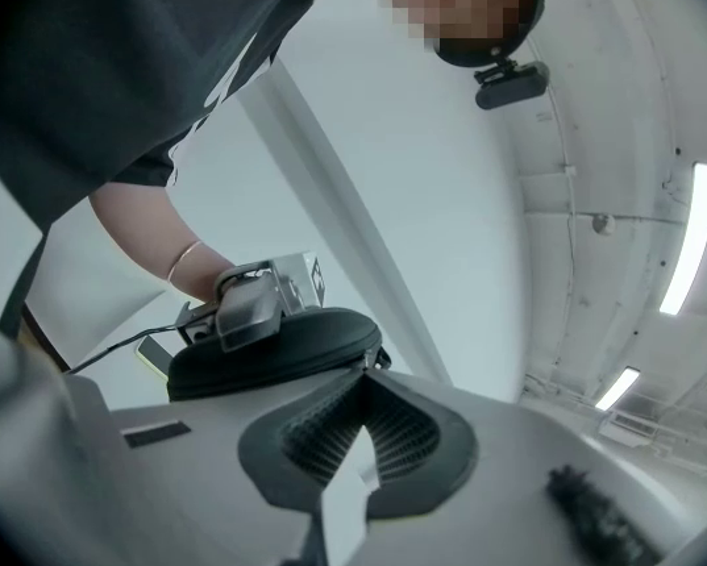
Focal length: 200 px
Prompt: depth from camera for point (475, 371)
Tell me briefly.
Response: Close to 1468mm.

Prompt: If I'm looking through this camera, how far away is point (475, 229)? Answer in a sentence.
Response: Its depth is about 1070mm.

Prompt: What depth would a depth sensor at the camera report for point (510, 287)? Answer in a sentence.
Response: It's 1512mm away.

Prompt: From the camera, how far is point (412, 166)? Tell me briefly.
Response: 764mm, roughly.

